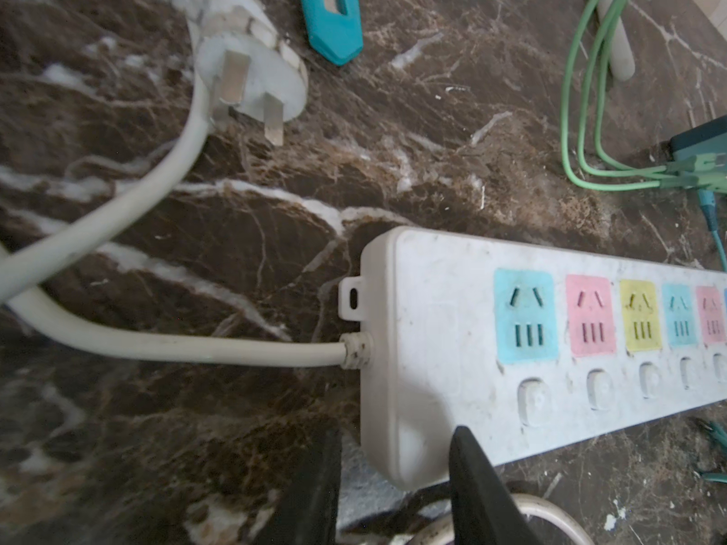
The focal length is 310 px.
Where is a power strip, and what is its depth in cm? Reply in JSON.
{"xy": [547, 347], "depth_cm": 12.4}
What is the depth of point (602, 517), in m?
0.170
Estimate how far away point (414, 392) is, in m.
0.095
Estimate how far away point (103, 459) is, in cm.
8.4
